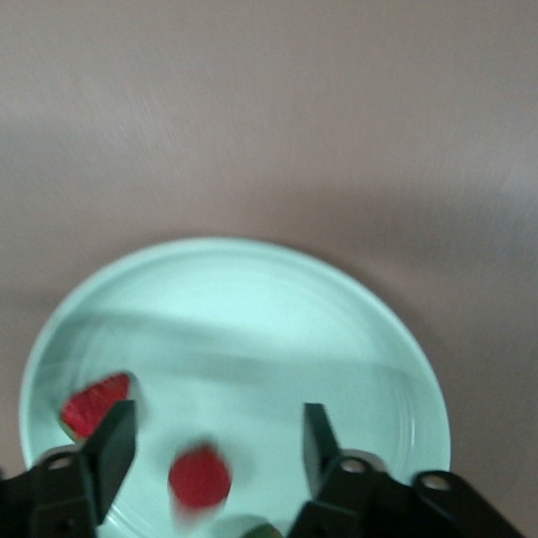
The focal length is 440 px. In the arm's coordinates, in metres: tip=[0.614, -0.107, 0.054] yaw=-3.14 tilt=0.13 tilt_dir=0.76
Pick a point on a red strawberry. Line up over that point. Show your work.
Red strawberry: at (86, 408)
Going straight down, the gripper lands at: (235, 379)
Error right in the picture ≈ -0.067 m
Error up in the picture ≈ -0.007 m
Picture right, in the arm's axes = (cos(yaw), sin(yaw)) = (cos(-3.14), sin(-3.14)) = (-1.000, -0.002)
Picture up, in the arm's axes = (-sin(yaw), cos(yaw)) = (0.002, -1.000)
Move = error right × picture right + error up × picture up = -0.067 × (-1.000, -0.002) + (-0.007) × (0.002, -1.000) = (0.067, 0.007) m
Target = tip + move = (0.614, -0.107) + (0.067, 0.007) = (0.681, -0.100) m
Distance to move = √(0.067² + 0.007²) = 0.067 m
Lined up before moving (within 0.02 m)? 0.067 ≥ 0.02, so no
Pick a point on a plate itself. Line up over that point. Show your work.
Plate itself: at (235, 331)
Going straight down, the gripper lands at: (235, 379)
Error right in the picture ≈ 0.001 m
Error up in the picture ≈ 0.025 m
Picture right, in the arm's axes = (cos(yaw), sin(yaw)) = (cos(-3.14), sin(-3.14)) = (-1.000, -0.002)
Picture up, in the arm's axes = (-sin(yaw), cos(yaw)) = (0.002, -1.000)
Move = error right × picture right + error up × picture up = 0.001 × (-1.000, -0.002) + 0.025 × (0.002, -1.000) = (-0.001, -0.025) m
Target = tip + move = (0.614, -0.107) + (-0.001, -0.025) = (0.613, -0.132) m
Distance to move = √((-0.001)² + (-0.025)²) = 0.025 m
Lined up before moving (within 0.02 m)? 0.025 ≥ 0.02, so no
